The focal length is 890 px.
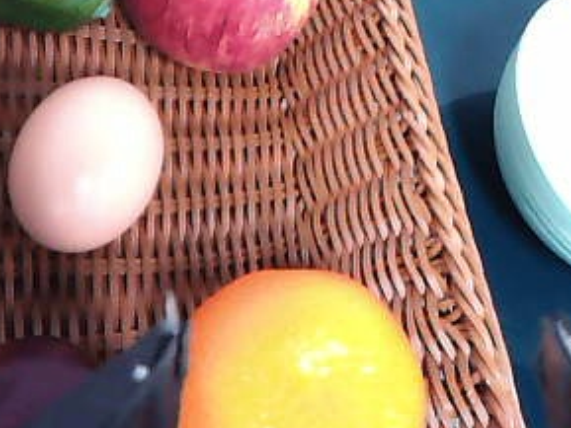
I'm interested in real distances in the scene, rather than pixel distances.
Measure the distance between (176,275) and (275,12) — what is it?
96mm

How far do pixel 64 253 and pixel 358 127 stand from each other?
0.358 ft

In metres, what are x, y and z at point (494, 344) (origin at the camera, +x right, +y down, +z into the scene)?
(0.067, 0.041, 0.285)

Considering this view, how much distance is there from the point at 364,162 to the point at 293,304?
0.08 m

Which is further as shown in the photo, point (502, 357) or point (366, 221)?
point (366, 221)

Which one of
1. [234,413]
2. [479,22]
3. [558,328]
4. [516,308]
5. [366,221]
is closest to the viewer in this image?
[558,328]

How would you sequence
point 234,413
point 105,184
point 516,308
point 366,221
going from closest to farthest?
point 234,413 < point 105,184 < point 366,221 < point 516,308

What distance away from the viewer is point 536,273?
1.239ft

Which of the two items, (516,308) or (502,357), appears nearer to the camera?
(502,357)

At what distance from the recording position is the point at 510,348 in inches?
14.11

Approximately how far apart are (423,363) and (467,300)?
0.03 m

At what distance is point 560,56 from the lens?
0.38 m

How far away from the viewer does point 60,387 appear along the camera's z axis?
231 millimetres

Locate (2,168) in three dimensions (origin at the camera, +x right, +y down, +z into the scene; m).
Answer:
(-0.092, -0.016, 0.306)

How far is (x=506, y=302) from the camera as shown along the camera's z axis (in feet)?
1.20

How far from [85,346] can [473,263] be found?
12.6 cm

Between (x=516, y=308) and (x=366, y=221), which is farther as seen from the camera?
(x=516, y=308)

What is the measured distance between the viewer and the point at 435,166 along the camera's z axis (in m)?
0.30

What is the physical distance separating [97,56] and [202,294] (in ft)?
0.32

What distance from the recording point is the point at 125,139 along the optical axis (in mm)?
282

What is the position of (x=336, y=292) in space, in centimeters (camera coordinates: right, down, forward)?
(1.5, 2.3, 26.7)

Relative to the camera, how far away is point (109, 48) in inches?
13.21

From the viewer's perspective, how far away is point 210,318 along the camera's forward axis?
0.859ft
